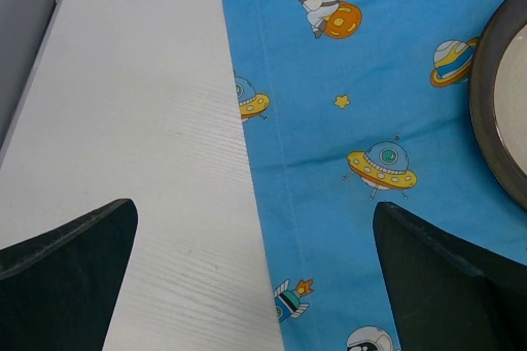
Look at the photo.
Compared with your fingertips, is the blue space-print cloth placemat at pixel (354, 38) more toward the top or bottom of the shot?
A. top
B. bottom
A
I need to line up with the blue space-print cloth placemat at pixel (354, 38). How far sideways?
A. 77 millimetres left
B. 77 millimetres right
B
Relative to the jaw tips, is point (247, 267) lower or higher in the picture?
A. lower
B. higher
A
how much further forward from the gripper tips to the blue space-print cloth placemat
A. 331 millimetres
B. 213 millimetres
B
